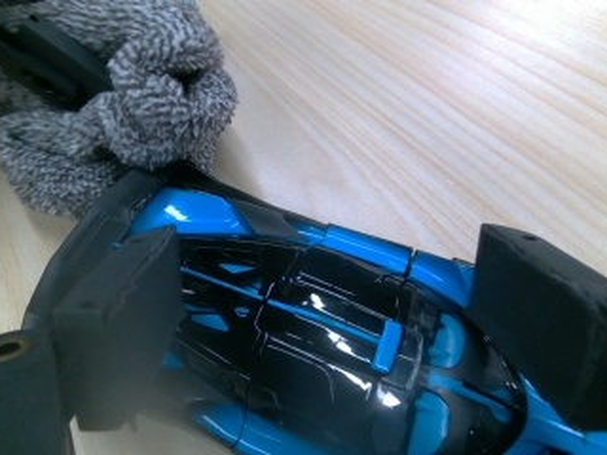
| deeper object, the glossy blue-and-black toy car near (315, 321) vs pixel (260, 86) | pixel (260, 86) |
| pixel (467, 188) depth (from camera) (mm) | 148 |
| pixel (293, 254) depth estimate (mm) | 102 |
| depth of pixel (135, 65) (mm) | 108 |
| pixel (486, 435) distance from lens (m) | 0.09 |
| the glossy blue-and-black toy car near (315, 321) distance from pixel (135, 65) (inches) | 3 |
